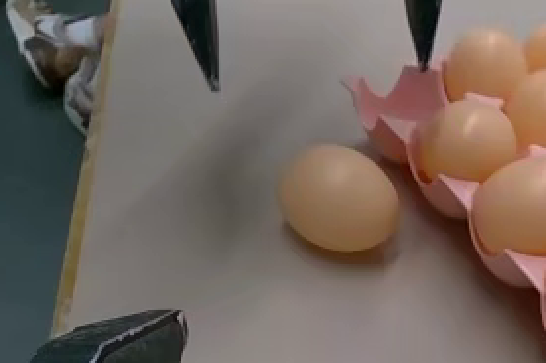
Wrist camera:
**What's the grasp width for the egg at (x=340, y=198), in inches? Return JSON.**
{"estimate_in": 1.8}

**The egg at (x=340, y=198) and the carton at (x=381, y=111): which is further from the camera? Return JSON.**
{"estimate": "carton"}

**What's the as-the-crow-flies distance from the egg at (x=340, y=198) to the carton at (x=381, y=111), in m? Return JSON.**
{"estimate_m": 0.083}

